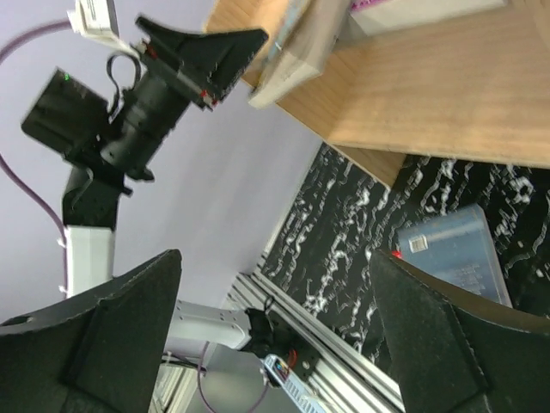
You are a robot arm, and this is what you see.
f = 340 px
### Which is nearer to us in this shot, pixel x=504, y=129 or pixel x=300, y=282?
pixel x=504, y=129

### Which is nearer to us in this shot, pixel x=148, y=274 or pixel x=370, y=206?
pixel x=148, y=274

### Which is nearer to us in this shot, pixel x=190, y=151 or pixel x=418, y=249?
pixel x=418, y=249

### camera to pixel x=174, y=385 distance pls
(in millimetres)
1072 millimetres

